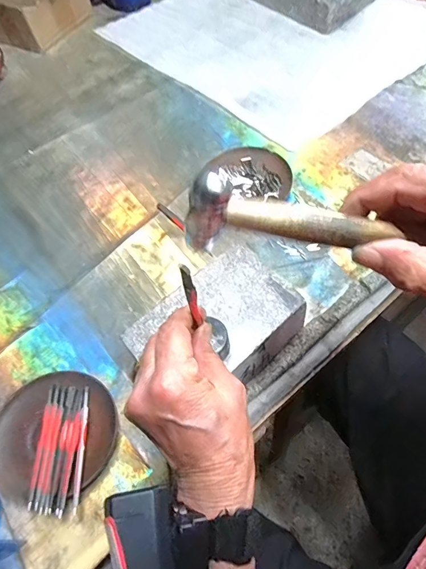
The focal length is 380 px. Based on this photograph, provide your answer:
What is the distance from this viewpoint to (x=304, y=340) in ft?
1.205

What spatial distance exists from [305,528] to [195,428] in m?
0.700

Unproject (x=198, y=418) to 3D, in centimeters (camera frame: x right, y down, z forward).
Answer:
(-0.8, 7.7, 21.3)

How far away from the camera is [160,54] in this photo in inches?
27.75

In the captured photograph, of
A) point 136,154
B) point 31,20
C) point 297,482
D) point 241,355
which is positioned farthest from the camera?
point 297,482

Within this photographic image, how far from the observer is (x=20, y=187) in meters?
0.551

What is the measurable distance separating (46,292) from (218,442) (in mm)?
312

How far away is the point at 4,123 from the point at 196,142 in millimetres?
304

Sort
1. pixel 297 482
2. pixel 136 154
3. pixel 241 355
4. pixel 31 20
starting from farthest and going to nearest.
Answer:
pixel 297 482, pixel 31 20, pixel 136 154, pixel 241 355

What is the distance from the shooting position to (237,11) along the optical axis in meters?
0.746

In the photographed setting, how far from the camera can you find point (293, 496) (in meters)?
0.773

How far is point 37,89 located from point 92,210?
303 mm

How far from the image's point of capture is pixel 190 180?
0.520 metres

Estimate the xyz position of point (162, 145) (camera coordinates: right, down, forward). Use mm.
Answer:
(-71, -198, 575)

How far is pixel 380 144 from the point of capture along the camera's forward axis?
1.719 ft

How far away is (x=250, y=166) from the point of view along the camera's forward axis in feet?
1.689

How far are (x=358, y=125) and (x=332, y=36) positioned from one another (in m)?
0.253

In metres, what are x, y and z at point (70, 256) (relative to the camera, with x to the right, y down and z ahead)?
(-0.169, -0.031, 0.473)

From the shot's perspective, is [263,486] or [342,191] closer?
[342,191]

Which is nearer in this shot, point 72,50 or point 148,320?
point 148,320

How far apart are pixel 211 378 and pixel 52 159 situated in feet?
1.538

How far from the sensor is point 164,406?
210 mm

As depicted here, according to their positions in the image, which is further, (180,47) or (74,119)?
(180,47)
